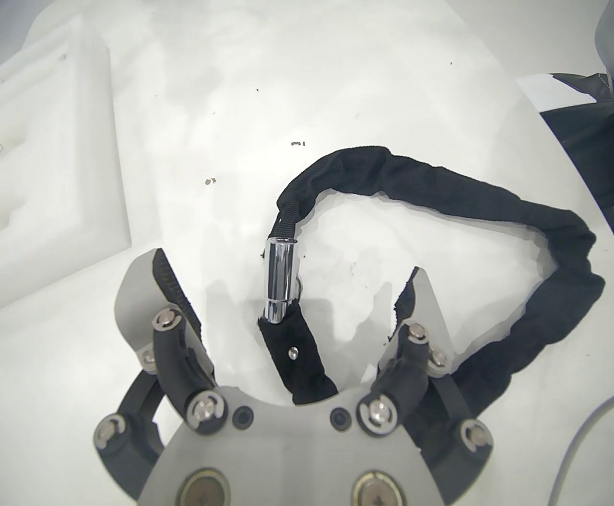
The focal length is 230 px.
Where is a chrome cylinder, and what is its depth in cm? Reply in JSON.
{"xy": [280, 278], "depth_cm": 12.8}
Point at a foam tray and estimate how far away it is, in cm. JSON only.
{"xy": [58, 143], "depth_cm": 17.7}
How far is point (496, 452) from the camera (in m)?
0.124
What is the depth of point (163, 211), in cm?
19.1
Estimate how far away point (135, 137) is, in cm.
21.8
